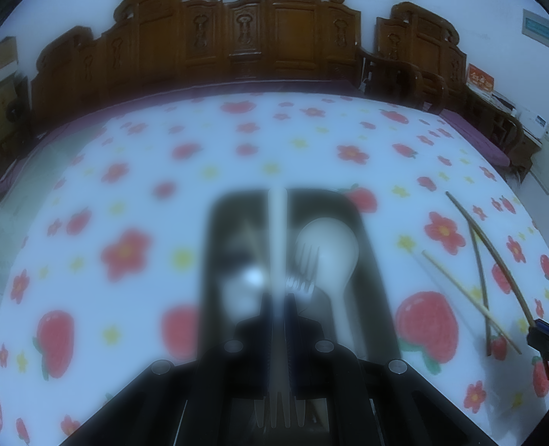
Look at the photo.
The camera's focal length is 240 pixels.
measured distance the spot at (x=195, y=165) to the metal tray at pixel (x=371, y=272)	0.270 m
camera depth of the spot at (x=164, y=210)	0.260 m
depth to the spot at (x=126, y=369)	0.140 m
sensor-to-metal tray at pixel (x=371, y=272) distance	0.162 m
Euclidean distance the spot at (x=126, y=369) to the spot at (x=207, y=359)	0.146 m
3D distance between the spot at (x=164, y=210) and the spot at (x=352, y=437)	0.278 m
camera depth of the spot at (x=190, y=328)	0.172 m
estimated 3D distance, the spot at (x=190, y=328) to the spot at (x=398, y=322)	0.181 m
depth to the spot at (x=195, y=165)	0.319 m
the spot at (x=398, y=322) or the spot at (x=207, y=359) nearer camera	the spot at (x=207, y=359)
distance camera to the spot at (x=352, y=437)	0.035 m
